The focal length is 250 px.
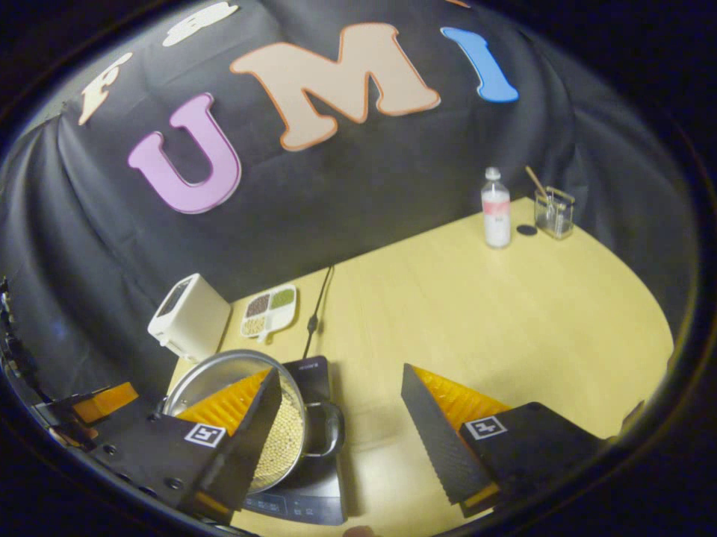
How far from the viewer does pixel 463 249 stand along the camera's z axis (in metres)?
0.512

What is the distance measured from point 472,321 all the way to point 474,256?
7.40 inches

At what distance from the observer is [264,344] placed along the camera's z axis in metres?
0.464

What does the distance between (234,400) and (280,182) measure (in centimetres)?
46.8

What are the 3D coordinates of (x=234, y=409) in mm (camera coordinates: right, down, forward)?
(-57, 76, 83)

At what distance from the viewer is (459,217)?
1.919ft

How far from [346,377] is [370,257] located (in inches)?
13.92

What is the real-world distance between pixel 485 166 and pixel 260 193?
0.534 meters

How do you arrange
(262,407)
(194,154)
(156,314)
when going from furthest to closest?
(156,314), (194,154), (262,407)

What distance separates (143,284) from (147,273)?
0.154ft

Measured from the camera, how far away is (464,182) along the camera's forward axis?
1.676 ft

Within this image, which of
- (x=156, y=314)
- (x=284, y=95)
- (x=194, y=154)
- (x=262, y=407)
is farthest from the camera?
(x=156, y=314)

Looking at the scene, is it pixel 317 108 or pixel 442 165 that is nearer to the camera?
pixel 317 108

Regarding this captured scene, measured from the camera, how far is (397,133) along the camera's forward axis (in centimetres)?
41.4

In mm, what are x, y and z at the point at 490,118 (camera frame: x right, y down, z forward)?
(324, -400, 394)

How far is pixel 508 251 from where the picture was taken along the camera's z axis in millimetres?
449

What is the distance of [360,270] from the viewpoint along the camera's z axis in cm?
58.1

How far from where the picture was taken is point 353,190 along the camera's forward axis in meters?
0.494

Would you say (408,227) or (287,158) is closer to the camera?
(287,158)

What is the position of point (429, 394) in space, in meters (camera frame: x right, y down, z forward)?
(0.038, 0.071, 0.102)

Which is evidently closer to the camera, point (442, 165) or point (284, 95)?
point (284, 95)

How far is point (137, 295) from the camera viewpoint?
47.3cm

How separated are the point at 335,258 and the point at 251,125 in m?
0.411
